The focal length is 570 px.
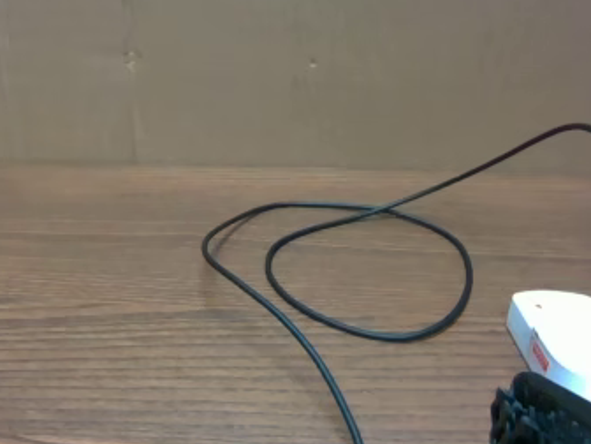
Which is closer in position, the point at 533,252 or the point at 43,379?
the point at 43,379

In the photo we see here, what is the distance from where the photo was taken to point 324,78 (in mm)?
592

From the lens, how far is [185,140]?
0.620 meters

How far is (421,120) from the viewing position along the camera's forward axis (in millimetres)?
615

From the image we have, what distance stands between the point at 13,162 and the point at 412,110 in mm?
452

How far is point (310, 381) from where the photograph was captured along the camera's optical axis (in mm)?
356

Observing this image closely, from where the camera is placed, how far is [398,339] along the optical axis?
39.1 centimetres

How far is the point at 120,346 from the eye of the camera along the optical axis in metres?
0.372

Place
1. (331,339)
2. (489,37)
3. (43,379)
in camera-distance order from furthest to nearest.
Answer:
1. (489,37)
2. (331,339)
3. (43,379)

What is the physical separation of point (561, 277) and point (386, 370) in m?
0.185

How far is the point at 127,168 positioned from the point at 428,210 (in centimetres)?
32.3

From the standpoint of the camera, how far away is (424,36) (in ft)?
1.883

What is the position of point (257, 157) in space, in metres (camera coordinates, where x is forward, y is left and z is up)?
(0.631, 0.043, 0.072)

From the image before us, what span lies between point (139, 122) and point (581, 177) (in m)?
0.476

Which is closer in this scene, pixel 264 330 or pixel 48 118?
pixel 264 330

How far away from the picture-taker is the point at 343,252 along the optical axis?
0.487 meters

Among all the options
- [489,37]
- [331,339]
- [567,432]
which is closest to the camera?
[567,432]

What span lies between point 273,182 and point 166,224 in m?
0.136

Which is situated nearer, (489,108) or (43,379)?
(43,379)

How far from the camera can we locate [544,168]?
2.105ft

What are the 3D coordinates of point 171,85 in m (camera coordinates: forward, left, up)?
(0.592, 0.133, 0.146)

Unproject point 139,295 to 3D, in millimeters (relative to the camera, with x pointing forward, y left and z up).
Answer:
(421, 117, -55)

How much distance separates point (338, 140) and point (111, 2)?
0.909ft
